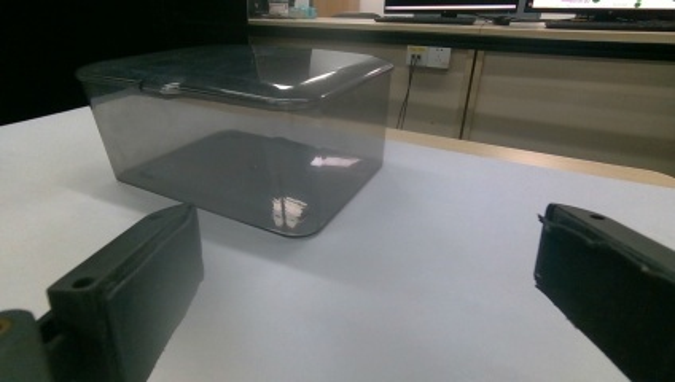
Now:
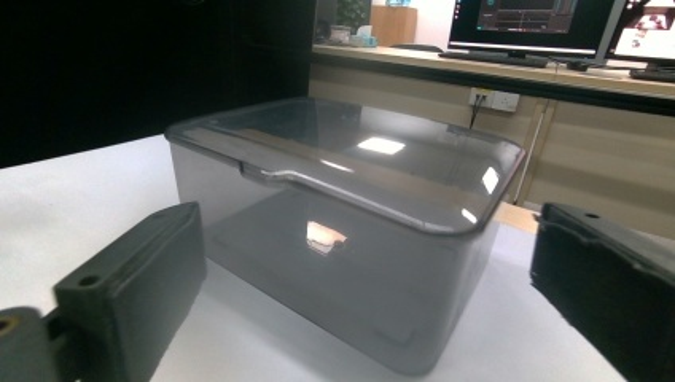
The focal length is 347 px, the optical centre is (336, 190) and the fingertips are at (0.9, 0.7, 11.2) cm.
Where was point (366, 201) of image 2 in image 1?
[236, 91]
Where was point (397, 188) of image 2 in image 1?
[259, 80]
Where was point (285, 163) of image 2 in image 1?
[178, 77]
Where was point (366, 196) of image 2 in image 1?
[237, 89]
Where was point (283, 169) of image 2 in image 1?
[174, 81]
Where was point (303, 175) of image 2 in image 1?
[190, 84]
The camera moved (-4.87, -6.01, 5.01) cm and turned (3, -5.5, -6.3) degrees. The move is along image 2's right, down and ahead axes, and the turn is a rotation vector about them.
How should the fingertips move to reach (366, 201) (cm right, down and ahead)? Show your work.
In image 1: (236, 91)
Lens distortion: small
Corrected for the turn = (236, 91) rotated by (-3, 5.5, 6.3) degrees = (282, 104)
Shift in y = 104 - 201 = -97 px
Pixels from centre = 104 - 190 = -86 px
Depth = (focal length * move down - pixels from centre * move ahead) / shift = (347 * (-6.01) - (-86) * 5.01) / (-97) = (-2085.47 - (-430.86)) / (-97) = -1654.61 / (-97) = 17.1 cm
Right of the camera = (x - centre x) * depth / focal length = (366 - 336) * 17.1 / 347 = 1.5 cm
Down from the camera = (y - centre y) * depth / focal length = (201 - 190) * 17.1 / 347 = 0.5 cm
From the fingertips = (right, down, depth) - fingertips = (1.5, 0.5, 17.1) - (0.9, 0.7, 11.2) = (0.6, -0.2, 5.9) cm
Is that point where the fingertips would close? no
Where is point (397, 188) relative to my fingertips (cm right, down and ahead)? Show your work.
In image 1: (259, 80)
Lens distortion: small
Corrected for the turn = (259, 80) rotated by (-3, 5.5, 6.3) degrees = (305, 95)
Shift in y = 95 - 188 = -93 px
Pixels from centre = 95 - 190 = -95 px
Depth = (focal length * move down - pixels from centre * move ahead) / shift = (347 * (-6.01) - (-95) * 5.01) / (-93) = (-2085.47 - (-475.95)) / (-93) = -1609.52 / (-93) = 17.3 cm
Right of the camera = (x - centre x) * depth / focal length = (397 - 336) * 17.3 / 347 = 3.0 cm
Down from the camera = (y - centre y) * depth / focal length = (188 - 190) * 17.3 / 347 = -0.1 cm
From the fingertips = (right, down, depth) - fingertips = (3.0, -0.1, 17.3) - (0.9, 0.7, 11.2) = (2.1, -0.8, 6.1) cm
Is that point where the fingertips would close? no
